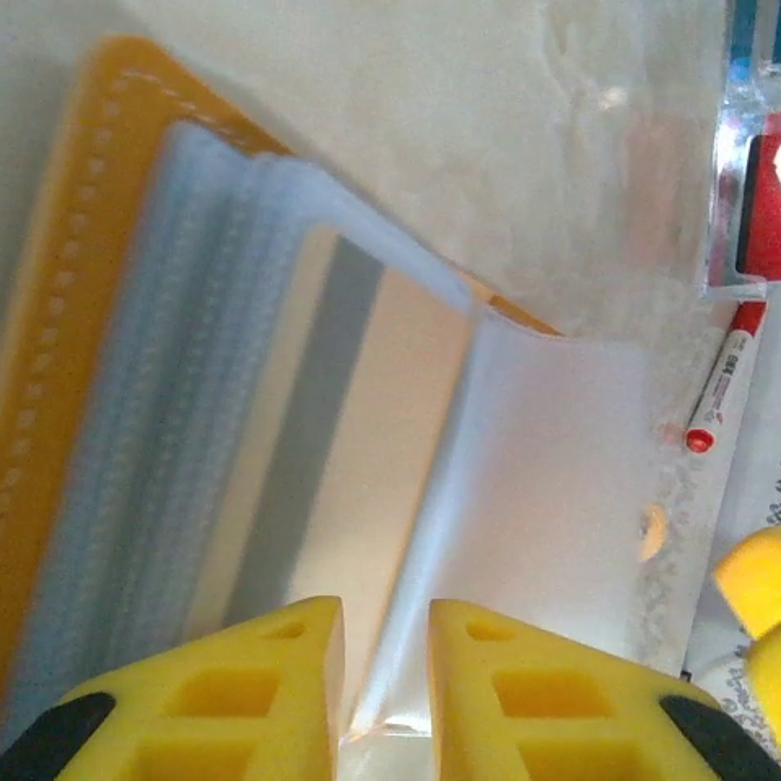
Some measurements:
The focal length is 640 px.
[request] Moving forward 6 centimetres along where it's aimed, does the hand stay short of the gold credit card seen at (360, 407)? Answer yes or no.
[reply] no
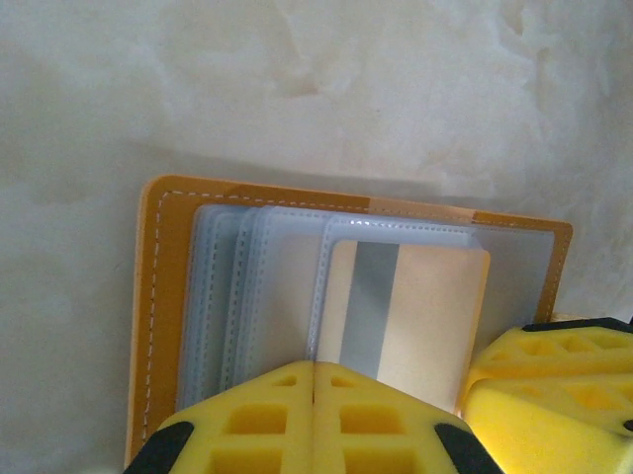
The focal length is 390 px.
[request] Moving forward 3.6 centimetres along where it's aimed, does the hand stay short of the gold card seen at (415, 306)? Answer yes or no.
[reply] no
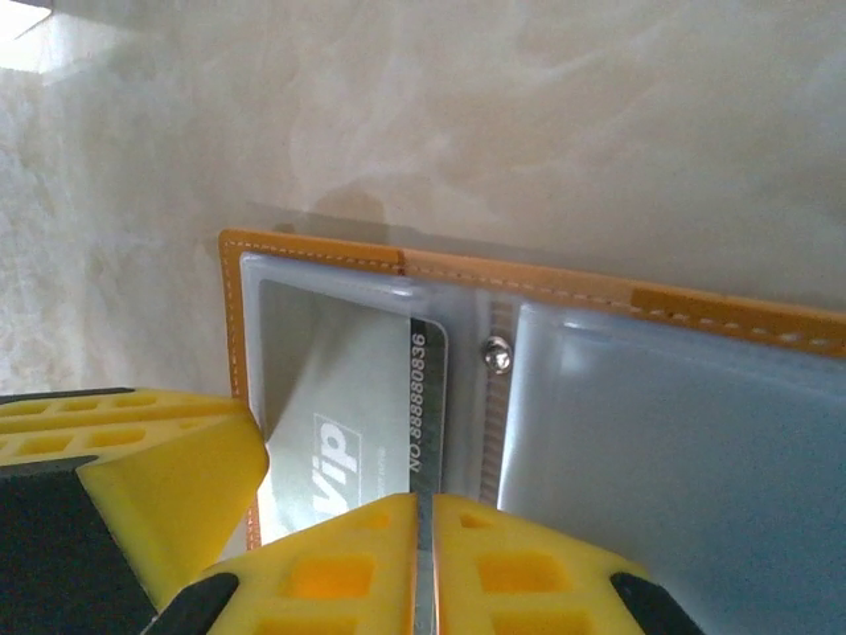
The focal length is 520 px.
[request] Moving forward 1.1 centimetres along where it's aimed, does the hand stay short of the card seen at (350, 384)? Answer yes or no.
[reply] yes
